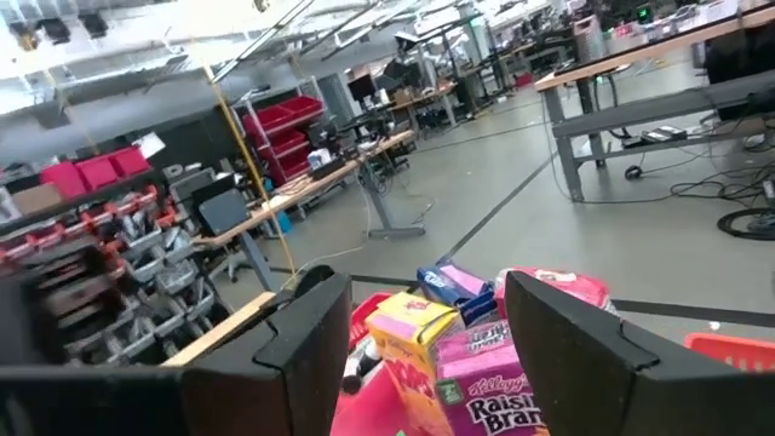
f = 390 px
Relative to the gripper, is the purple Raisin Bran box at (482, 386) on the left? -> no
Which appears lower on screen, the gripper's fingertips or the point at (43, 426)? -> the point at (43, 426)
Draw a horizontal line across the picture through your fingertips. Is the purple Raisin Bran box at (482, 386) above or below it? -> below
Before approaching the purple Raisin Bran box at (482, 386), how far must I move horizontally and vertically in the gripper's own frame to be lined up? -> right by 0.042 m and down by 0.111 m
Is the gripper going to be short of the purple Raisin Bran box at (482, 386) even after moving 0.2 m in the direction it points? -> no
